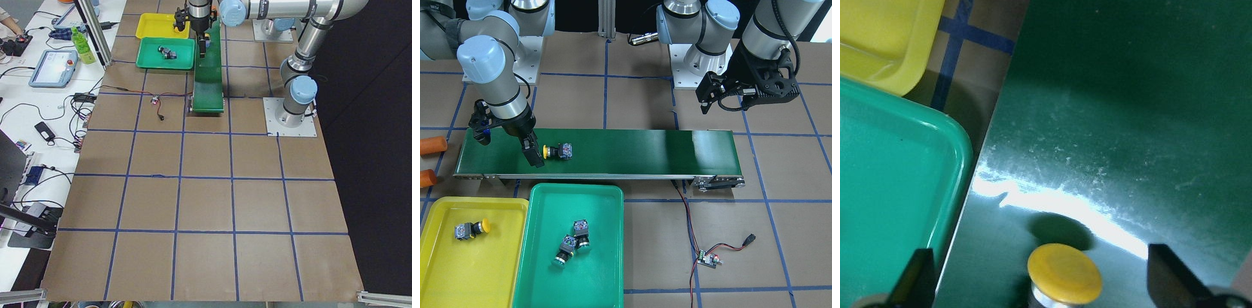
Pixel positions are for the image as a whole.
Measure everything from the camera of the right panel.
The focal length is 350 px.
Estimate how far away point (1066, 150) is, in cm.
17.8
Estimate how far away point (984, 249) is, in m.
0.198
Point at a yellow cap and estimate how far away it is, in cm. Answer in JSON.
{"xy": [1065, 272], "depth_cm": 17.5}
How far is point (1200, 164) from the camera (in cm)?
17.2
